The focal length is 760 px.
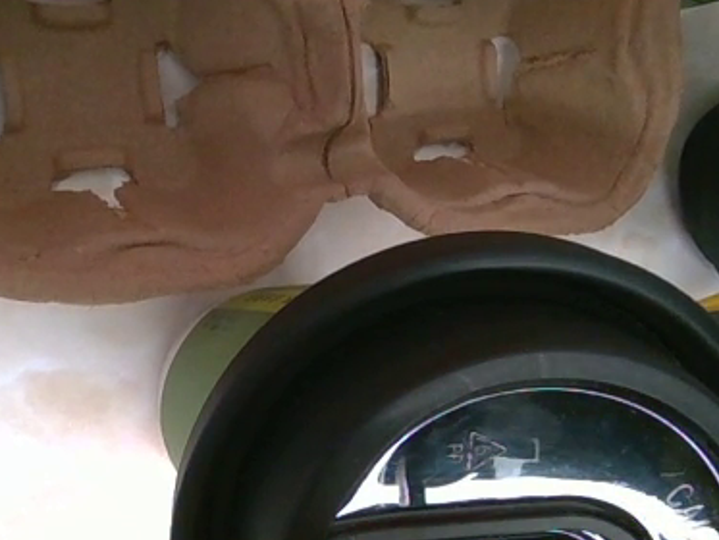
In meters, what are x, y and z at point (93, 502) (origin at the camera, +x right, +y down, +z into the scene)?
(-0.075, 0.065, 0.203)

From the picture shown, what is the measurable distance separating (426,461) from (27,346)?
140mm

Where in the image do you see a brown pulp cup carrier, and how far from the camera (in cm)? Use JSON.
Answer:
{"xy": [255, 78], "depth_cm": 19.8}

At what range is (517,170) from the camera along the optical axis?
0.234 meters

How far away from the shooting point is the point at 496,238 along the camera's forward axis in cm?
10.0

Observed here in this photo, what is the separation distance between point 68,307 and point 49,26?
72 mm

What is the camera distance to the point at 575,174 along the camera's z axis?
0.770ft

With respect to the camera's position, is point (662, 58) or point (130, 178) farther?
point (662, 58)

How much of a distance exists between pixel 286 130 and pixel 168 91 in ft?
0.132

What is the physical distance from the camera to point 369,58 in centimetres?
24.0

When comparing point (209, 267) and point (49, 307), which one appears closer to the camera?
point (209, 267)

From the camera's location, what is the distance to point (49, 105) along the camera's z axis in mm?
191

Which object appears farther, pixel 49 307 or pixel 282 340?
pixel 49 307

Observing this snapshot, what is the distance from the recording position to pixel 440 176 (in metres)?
0.221

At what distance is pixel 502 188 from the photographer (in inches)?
8.46

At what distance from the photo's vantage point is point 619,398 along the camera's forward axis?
0.305ft

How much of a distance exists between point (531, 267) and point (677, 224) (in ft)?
0.778

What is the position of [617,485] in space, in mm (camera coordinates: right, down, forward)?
(32, 27, 97)
